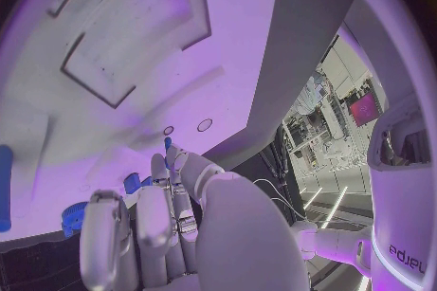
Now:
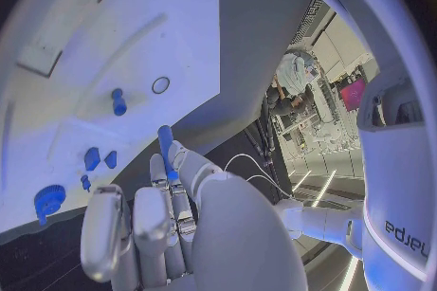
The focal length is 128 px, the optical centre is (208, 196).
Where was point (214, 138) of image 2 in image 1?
[233, 162]
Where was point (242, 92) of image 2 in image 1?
[264, 123]
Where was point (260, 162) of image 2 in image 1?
[275, 184]
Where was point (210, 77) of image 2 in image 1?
[242, 115]
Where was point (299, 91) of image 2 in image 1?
[309, 109]
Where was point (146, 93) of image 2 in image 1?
[192, 131]
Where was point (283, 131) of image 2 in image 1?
[294, 148]
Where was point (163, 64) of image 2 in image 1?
[210, 108]
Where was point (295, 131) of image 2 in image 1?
[306, 148]
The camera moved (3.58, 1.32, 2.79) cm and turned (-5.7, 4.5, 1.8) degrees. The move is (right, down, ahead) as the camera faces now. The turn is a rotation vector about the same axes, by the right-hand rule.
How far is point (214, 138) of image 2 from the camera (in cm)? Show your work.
Same point in image 1: (233, 162)
Lens distortion: too large to triangulate
Depth by eye ≈ 48.4 cm
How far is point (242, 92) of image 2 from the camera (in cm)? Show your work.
Same point in image 1: (264, 123)
Lens distortion: too large to triangulate
Depth by eye ≈ 25.4 cm
